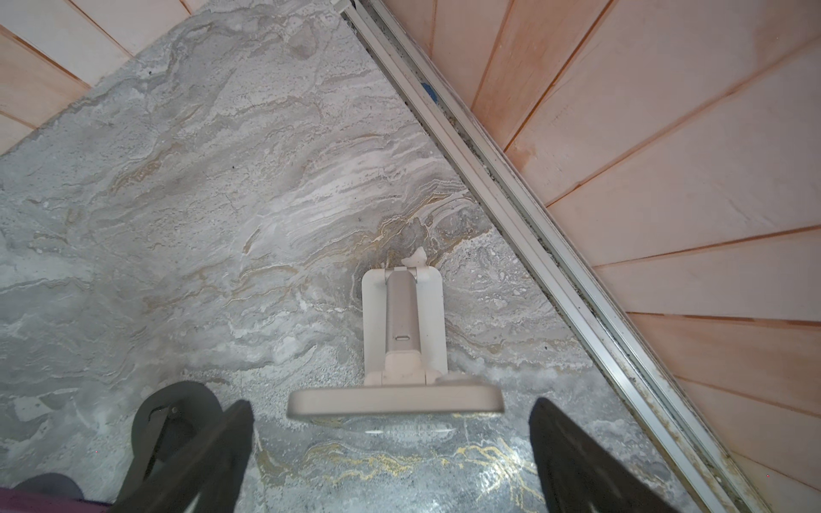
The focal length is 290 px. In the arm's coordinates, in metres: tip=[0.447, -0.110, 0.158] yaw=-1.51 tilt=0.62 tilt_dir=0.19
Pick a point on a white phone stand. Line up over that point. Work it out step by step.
White phone stand: at (403, 324)
Where the gripper would land: (387, 415)
Gap right in the picture ≈ 0.002 m
Gap up in the picture ≈ 0.020 m
Picture right, in the arm's axes = (cos(yaw), sin(yaw)) = (cos(-1.51), sin(-1.51)) = (0.061, -0.998)
Picture up, in the arm's axes = (-sin(yaw), cos(yaw)) = (0.998, 0.061)
Move = gap right × picture right + gap up × picture up = 0.002 × (0.061, -0.998) + 0.020 × (0.998, 0.061) = (0.020, -0.001) m
New position = tip + move = (0.447, -0.110) + (0.020, -0.001) = (0.467, -0.111) m
Length of the move = √(0.020² + (-0.001)²) = 0.02002 m
Lined up to begin with (within 0.02 m)? 0.02002 ≥ 0.02, so no
